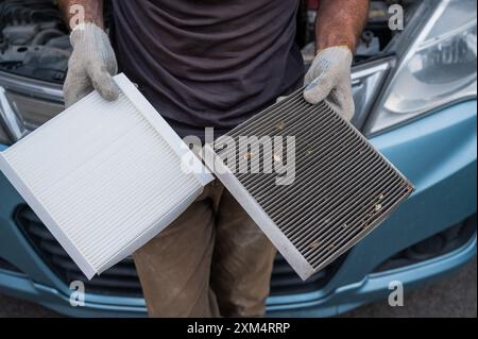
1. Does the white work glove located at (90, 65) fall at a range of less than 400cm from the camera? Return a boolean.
True
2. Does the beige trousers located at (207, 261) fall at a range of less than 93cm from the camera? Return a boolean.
False
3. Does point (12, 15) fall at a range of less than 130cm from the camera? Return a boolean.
False
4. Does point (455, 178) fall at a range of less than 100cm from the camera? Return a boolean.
False
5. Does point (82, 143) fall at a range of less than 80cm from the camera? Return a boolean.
False
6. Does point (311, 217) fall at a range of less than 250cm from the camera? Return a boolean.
True
